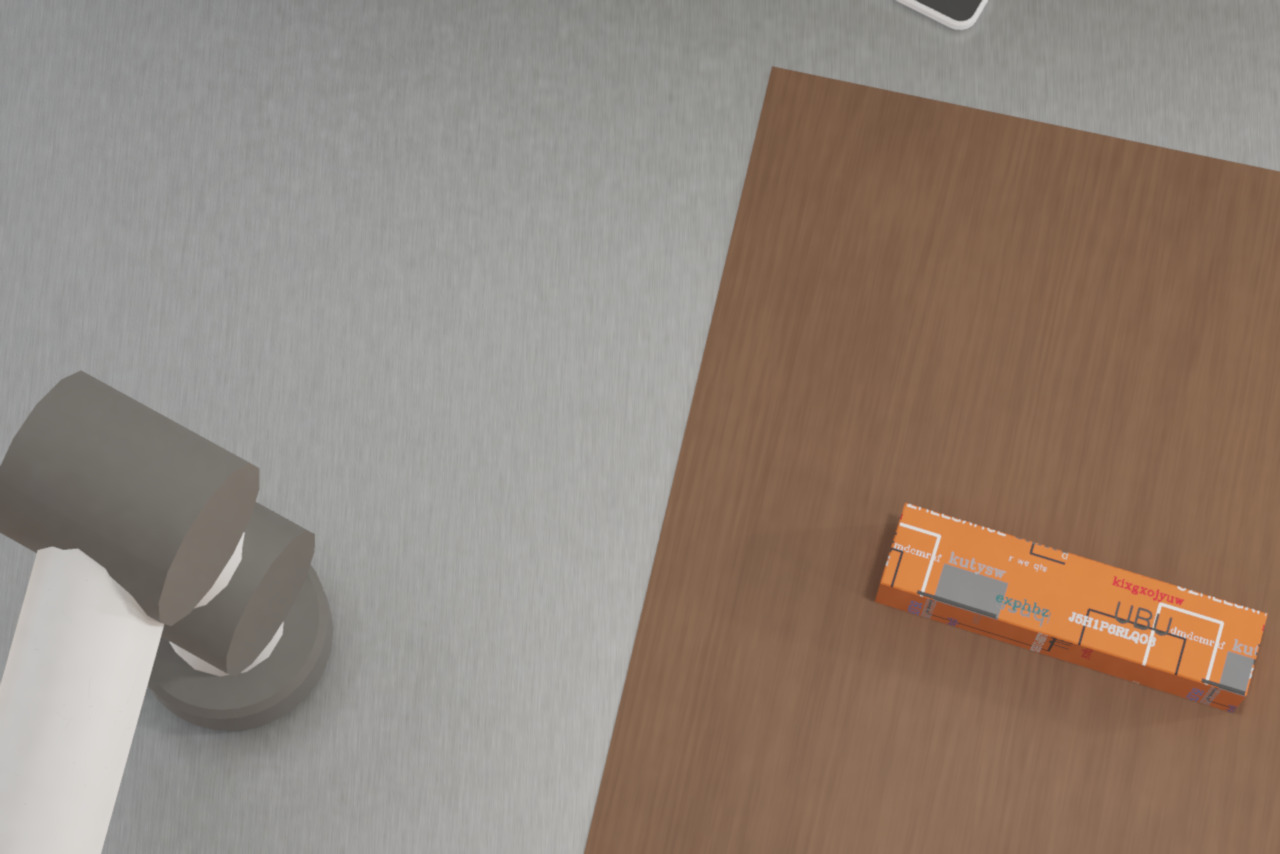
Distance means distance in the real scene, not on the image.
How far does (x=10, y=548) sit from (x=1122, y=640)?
0.597 meters

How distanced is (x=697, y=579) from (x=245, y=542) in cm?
28.3

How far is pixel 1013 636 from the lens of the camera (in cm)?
148.3

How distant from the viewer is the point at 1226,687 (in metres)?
1.452

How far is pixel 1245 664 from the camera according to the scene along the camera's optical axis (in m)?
1.456

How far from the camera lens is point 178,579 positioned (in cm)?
120.2

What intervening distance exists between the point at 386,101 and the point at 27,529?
47.8 cm

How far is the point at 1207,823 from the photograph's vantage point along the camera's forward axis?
1.466 metres

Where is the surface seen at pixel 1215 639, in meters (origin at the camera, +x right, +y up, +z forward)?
(0.300, -0.111, 1.460)

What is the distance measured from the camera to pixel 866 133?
1.597 meters

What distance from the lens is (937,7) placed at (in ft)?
5.301

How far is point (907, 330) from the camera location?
61.30 inches

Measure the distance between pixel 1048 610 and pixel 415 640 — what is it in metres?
0.336

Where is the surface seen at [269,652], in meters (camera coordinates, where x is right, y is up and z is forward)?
(-0.193, -0.117, 1.458)

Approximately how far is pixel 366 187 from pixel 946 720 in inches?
17.45

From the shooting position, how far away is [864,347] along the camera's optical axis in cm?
155.4

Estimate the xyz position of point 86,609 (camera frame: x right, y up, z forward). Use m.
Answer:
(-0.236, -0.078, 1.196)

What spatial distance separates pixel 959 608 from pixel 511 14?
441 mm
